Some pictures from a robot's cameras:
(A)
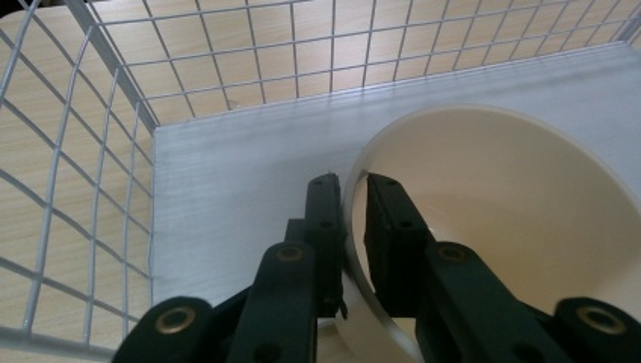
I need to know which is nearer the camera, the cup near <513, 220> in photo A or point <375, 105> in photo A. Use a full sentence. Between point <375, 105> in photo A and the cup near <513, 220> in photo A, the nearer to the camera turns out to be the cup near <513, 220> in photo A.
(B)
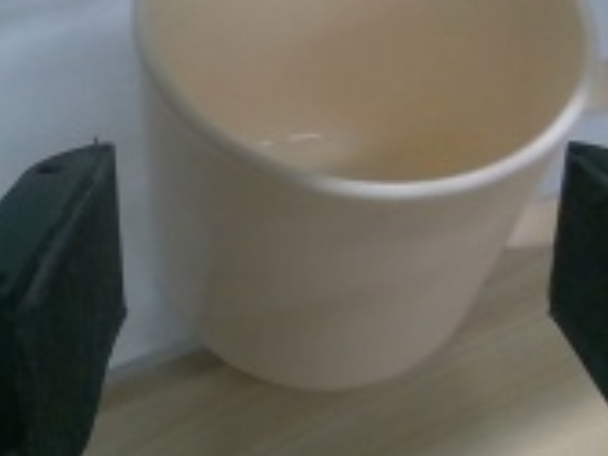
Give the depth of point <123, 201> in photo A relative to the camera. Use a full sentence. Relative to the camera, point <123, 201> in photo A sits at a depth of 0.211 m.
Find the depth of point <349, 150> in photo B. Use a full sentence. From the lens, point <349, 150> in photo B is about 0.215 m away.
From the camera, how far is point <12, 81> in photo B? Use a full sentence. The image puts point <12, 81> in photo B at a depth of 0.235 m.
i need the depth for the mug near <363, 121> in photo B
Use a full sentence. The image puts the mug near <363, 121> in photo B at a depth of 0.209 m.
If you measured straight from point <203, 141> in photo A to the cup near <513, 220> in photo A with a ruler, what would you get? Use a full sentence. The estimated distance from the cup near <513, 220> in photo A to point <203, 141> in photo A is 0.191 m.
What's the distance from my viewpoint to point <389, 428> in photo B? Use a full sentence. From where the picture was taken, point <389, 428> in photo B is about 0.211 m away.
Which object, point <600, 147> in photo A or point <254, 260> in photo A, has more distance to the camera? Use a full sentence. When point <600, 147> in photo A and point <254, 260> in photo A are compared by camera distance, the farther is point <600, 147> in photo A.
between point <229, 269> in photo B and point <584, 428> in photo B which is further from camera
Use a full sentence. Of the pair point <229, 269> in photo B and point <584, 428> in photo B, the one farther out is point <584, 428> in photo B.
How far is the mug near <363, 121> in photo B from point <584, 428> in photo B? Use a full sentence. The mug near <363, 121> in photo B and point <584, 428> in photo B are 0.100 m apart.
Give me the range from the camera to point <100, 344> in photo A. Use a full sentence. The camera is separated from point <100, 344> in photo A by 0.165 m.
